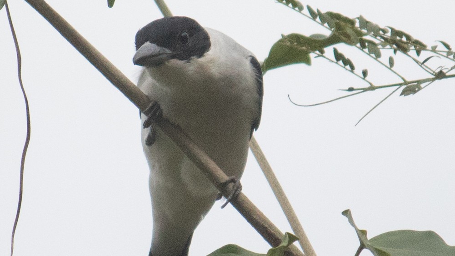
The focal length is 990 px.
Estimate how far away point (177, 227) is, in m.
0.766
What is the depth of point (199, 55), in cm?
61.9
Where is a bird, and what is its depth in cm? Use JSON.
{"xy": [204, 114], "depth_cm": 62.8}
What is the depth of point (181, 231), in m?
0.772
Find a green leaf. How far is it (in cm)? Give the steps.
Position in the image: (294, 50)
Edge pixels: (262, 64), (329, 37)
Span in pixels = sqrt((329 - 262)^2 + (64 - 37)^2) = 72 px
Actual span ≈ 4.1 cm
Depth = focal length * actual span / span in pixels = 990 * 4.1 / 72 = 56.4 cm
